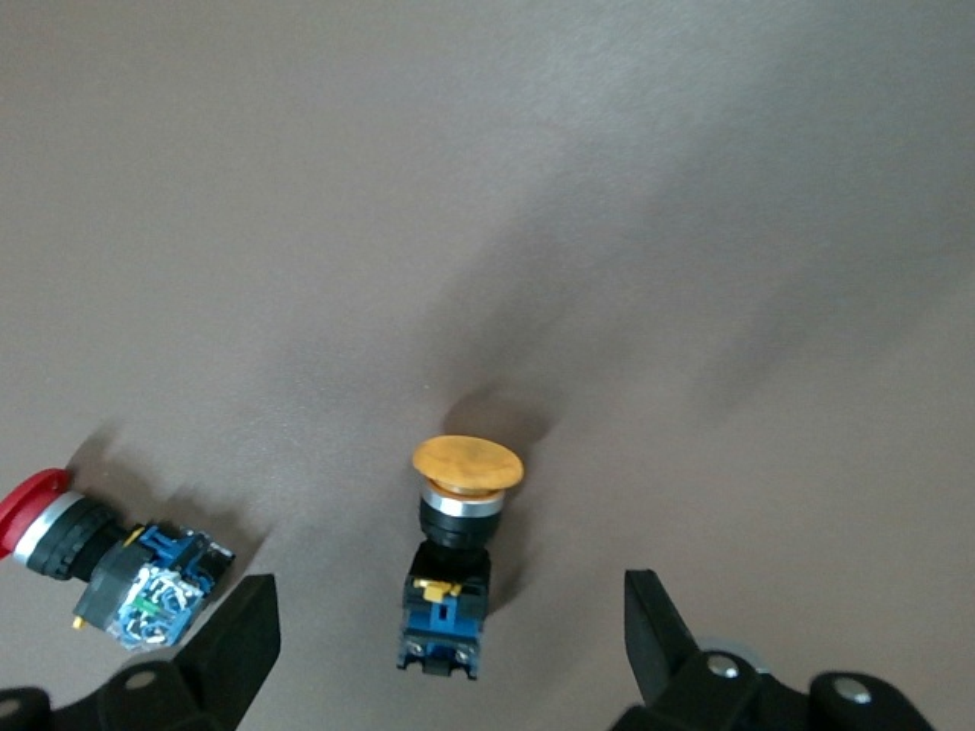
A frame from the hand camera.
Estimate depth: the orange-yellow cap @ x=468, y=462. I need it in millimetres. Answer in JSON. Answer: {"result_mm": 199}
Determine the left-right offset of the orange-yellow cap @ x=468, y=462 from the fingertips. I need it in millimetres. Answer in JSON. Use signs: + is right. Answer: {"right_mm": 4}
